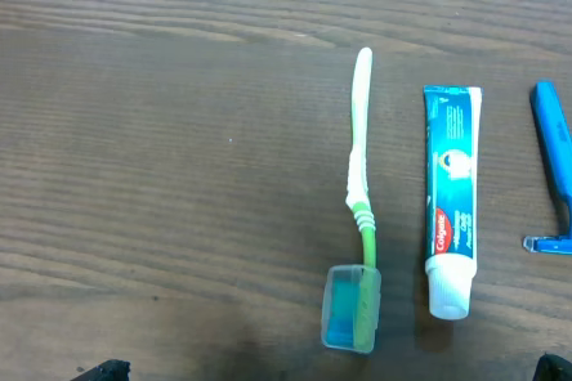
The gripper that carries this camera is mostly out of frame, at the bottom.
Could you tell me the side and height adjustment to line the gripper up with the blue razor located at (564,167)? Tell me briefly. Roughly 12.1 centimeters right and 1.0 centimeters up.
How far do the fingertips need to slide left or right to match up with the toothbrush located at (357,193)? Tell me briefly. Roughly 1.9 centimeters right for the toothbrush located at (357,193).
Estimate how much forward motion is left before the fingertips draw even with the blue razor located at (564,167). Tell me briefly. 12.9 centimeters ahead.
